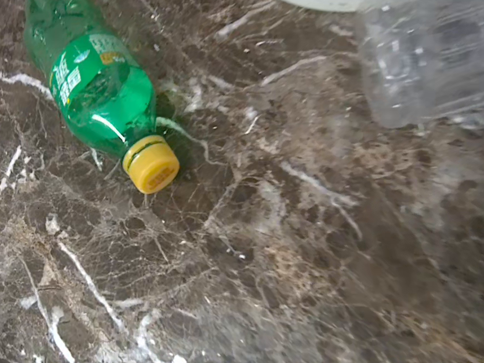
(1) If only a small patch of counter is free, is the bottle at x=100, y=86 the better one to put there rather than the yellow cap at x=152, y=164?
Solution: no
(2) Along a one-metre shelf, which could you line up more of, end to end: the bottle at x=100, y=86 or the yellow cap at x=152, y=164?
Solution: the yellow cap
